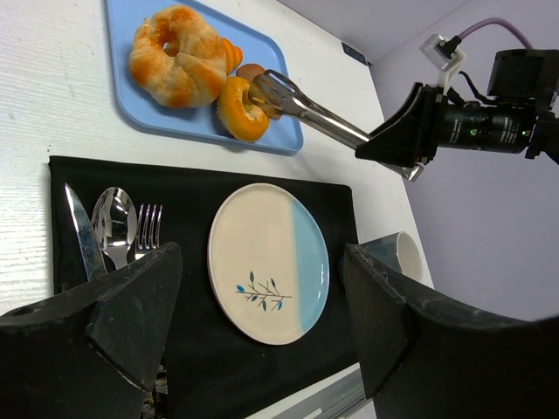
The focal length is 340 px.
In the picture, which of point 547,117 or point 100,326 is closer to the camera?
point 100,326

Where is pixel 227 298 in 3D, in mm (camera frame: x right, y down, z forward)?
(-51, 98, 390)

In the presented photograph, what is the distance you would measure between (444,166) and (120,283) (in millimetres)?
886

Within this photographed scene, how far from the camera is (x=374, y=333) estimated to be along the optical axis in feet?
0.343

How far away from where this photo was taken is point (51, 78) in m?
0.337

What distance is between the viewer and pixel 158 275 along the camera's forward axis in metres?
0.119

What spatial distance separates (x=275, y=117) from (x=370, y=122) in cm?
39.8

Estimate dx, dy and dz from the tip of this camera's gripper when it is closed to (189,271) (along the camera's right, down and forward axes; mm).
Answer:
(-85, 46, 222)

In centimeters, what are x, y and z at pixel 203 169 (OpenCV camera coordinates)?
(-8.5, -5.3, 42.1)

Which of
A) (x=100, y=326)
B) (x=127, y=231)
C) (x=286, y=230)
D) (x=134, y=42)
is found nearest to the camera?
(x=100, y=326)

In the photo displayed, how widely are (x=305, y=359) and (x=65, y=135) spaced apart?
38.2cm

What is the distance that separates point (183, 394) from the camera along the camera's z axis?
0.332 meters

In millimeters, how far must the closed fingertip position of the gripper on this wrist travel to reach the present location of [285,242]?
329

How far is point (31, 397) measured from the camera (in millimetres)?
62

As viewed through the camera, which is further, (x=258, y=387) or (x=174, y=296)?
(x=258, y=387)

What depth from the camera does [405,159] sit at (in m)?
0.453

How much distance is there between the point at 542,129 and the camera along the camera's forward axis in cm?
38.1

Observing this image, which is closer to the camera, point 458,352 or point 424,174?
point 458,352

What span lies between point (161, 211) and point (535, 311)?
2.584 feet

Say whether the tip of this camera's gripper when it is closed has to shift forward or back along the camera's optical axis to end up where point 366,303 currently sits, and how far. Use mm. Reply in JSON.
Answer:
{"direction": "back", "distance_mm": 36}

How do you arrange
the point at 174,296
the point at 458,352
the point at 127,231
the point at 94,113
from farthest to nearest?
1. the point at 94,113
2. the point at 127,231
3. the point at 174,296
4. the point at 458,352

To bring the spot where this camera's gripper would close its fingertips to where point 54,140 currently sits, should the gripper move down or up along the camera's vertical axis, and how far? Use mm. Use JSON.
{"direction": "up", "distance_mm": 85}

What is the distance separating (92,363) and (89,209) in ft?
0.882

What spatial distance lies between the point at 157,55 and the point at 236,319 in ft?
1.020

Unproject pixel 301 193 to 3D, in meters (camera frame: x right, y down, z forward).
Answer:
(0.045, -0.031, 0.536)

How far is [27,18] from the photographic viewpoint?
33.9 centimetres

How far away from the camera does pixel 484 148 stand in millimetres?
434
